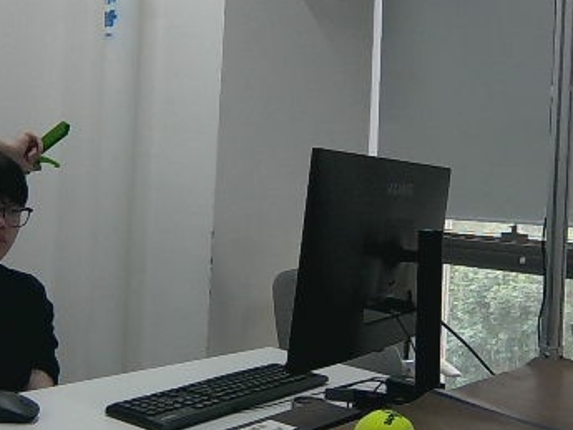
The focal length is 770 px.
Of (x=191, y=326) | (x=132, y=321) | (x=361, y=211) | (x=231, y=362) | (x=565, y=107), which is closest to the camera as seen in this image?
(x=361, y=211)

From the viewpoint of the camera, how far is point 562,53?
1365 millimetres

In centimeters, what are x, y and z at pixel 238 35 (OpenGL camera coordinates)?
(-15.7, 58.6, -250.5)

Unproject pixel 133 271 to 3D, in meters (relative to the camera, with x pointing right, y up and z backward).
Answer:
(-0.521, -0.192, -2.653)

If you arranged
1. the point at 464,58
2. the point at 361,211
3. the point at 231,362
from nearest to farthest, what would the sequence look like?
1. the point at 361,211
2. the point at 231,362
3. the point at 464,58

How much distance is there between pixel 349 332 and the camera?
118.8 centimetres

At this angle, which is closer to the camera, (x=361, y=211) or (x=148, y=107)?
(x=361, y=211)

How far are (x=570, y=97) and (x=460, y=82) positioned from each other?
1.685m

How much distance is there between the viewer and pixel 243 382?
4.806 feet

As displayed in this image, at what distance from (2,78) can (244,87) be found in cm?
78.3

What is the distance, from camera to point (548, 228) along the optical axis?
1.365m

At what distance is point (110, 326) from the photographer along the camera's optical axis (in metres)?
2.641

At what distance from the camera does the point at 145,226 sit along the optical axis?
8.606 feet

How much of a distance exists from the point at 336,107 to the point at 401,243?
1732mm

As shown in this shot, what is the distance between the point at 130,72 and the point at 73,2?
0.354 metres

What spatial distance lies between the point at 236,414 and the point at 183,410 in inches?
4.11

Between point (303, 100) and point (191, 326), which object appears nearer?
point (191, 326)

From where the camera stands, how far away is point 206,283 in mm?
2454

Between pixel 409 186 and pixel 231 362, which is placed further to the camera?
pixel 231 362

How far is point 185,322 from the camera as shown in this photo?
2.507m

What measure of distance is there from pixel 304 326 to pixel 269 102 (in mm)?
1665

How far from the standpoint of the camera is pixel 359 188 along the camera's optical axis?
1.162m

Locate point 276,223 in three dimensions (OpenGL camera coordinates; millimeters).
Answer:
(-34, -29, -2702)
